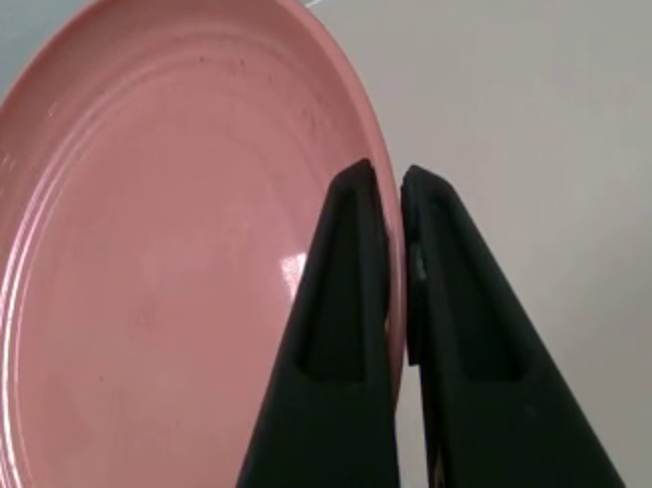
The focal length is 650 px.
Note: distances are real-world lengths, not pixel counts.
distance the spot at pixel (x=425, y=138) to the spot at pixel (x=106, y=60) = 0.24 metres
camera range to the spot at pixel (x=463, y=361) = 0.08 metres
camera range to the spot at pixel (x=10, y=319) = 0.20 metres
